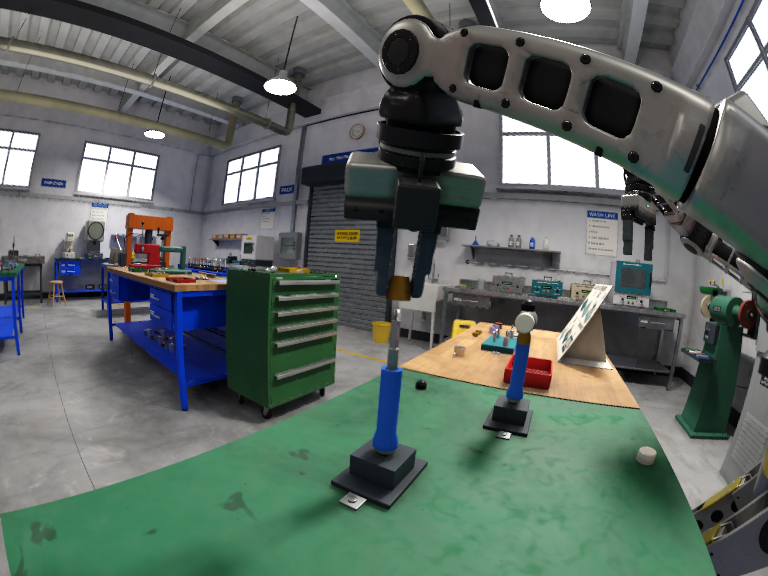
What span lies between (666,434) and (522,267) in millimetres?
2755

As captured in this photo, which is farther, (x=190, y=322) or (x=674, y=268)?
(x=674, y=268)

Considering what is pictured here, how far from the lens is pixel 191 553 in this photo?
0.612ft

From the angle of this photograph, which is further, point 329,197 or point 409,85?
point 329,197

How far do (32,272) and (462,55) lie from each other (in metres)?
8.14

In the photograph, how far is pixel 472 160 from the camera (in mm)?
4276

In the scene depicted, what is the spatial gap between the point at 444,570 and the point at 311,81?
6.96 meters

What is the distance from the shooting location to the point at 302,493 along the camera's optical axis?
1.029 ft

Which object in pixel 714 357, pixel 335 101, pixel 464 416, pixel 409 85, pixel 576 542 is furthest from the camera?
pixel 335 101

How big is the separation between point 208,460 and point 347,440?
0.672 ft

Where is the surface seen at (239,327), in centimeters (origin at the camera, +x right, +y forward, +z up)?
(-93.4, 196.0, -25.5)

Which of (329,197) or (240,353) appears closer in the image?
(240,353)

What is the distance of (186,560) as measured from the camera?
176 millimetres

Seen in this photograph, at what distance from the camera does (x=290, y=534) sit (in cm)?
24.5

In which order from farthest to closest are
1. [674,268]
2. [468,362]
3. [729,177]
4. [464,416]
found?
[674,268], [468,362], [464,416], [729,177]

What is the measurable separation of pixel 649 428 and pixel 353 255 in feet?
16.37

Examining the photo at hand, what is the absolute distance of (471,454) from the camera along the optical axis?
424 millimetres

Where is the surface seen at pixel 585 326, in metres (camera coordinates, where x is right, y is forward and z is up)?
(0.634, 0.888, -0.121)

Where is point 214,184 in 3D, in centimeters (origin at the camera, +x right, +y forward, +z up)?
(-443.3, 746.0, 270.7)

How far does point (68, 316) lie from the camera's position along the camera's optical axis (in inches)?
133.64

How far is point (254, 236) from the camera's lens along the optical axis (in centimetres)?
578.9

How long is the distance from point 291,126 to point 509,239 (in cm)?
404.1

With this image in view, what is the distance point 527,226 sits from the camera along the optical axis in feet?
12.96
